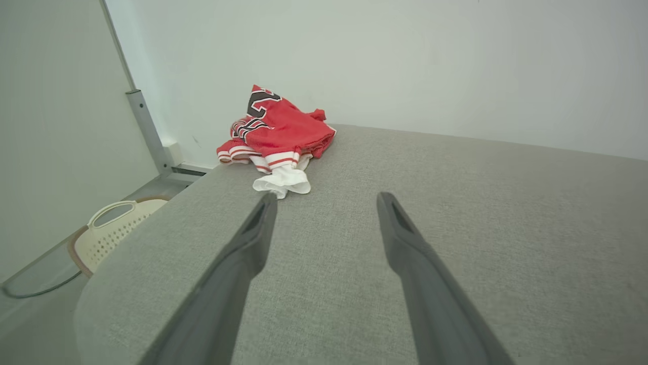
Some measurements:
Q: What's the depth of point (77, 152) in this frame? Roughly is fine. Say it as you would aloud.
A: Six hundred thirty-six millimetres.
Q: What depth does the camera see point (397, 161) at? Roughly is fine. Say it as you would aloud.
A: Three hundred sixty-three millimetres.
Q: Using depth, how far is point (429, 63) from point (397, 161)? Roughly is fine. Say it as you would aloud.
A: Three hundred sixty-four millimetres.
Q: point (61, 185) vs point (159, 46), which is further away
A: Point (159, 46).
